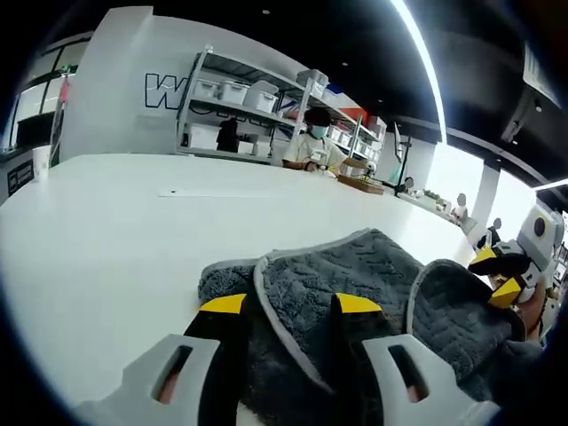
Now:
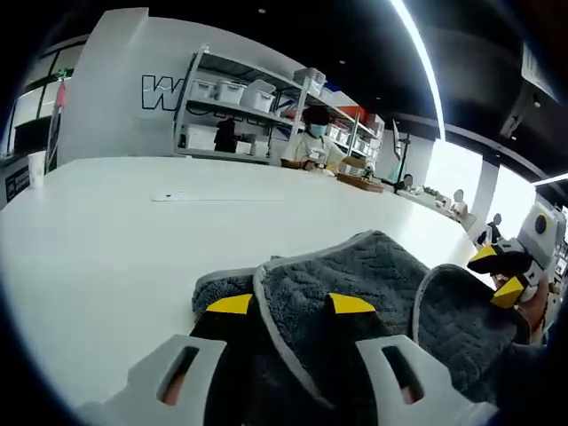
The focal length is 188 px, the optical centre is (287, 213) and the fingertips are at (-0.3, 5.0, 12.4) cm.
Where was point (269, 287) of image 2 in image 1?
[270, 277]
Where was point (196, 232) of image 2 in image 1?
[200, 227]
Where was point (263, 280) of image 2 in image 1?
[264, 270]
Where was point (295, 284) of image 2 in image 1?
[295, 275]
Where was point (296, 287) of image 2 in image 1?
[296, 277]
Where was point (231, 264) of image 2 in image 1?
[234, 255]
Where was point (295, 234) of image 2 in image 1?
[295, 230]
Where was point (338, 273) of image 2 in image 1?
[336, 267]
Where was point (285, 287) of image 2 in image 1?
[286, 276]
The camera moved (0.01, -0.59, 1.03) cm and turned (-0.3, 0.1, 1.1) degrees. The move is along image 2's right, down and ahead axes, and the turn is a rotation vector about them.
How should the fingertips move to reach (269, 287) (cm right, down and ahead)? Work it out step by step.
In image 1: (270, 277)
Lens distortion: too large to triangulate
Depth by eye ≈ 12.9 cm
Right of the camera ≈ -1.3 cm
Down from the camera ≈ 5.5 cm
From the fingertips = (right, down, depth) - fingertips = (-1.3, 5.5, 12.9) - (-0.3, 5.0, 12.4) = (-1.0, 0.5, 0.5) cm
Between the fingers? yes
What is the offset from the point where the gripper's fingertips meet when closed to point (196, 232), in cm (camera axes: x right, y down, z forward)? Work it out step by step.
In image 1: (200, 227)
Lens distortion: small
Without the rotation = (200, 227) rotated by (0.3, -0.1, -1.1) degrees = (200, 228)
Shift in x = 200 - 196 = 4 px, too small to triangulate
Depth by eye ≈ 21.0 cm
Right of the camera ≈ -11.1 cm
Down from the camera ≈ 2.4 cm
From the fingertips = (right, down, depth) - fingertips = (-11.1, 2.4, 21.0) - (-0.3, 5.0, 12.4) = (-10.8, -2.6, 8.6) cm
Between the fingers? no
